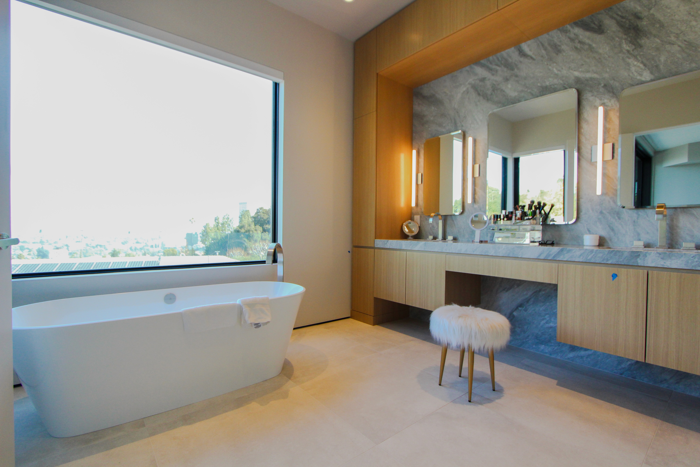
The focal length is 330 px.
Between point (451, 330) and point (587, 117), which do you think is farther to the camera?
point (587, 117)

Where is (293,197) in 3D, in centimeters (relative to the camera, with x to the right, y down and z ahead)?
(-57, -36, 331)

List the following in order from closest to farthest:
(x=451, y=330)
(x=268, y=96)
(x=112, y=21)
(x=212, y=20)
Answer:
(x=451, y=330) → (x=112, y=21) → (x=212, y=20) → (x=268, y=96)

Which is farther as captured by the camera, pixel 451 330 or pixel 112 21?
pixel 112 21

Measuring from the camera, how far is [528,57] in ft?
9.29

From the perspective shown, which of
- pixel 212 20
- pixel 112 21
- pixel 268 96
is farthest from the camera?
pixel 268 96

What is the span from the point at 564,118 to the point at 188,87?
3.16 m

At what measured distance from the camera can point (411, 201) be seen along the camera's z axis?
3.80 meters

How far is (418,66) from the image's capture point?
130 inches

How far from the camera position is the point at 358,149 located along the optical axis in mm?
3668

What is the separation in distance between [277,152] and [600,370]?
10.9ft

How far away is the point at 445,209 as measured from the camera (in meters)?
3.46

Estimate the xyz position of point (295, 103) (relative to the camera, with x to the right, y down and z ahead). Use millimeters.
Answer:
(-556, -1316, 3314)

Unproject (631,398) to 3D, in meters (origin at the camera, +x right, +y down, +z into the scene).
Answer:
(1.73, 1.02, 2.02)

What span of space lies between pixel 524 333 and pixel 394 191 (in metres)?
1.86

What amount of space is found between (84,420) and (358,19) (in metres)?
3.81

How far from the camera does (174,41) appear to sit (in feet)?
8.59

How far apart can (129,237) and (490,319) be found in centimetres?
267

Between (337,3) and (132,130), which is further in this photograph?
(337,3)

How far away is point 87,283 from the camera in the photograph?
230cm

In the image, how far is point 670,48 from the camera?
214cm

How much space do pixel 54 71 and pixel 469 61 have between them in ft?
11.1

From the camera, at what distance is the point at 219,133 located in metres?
3.05
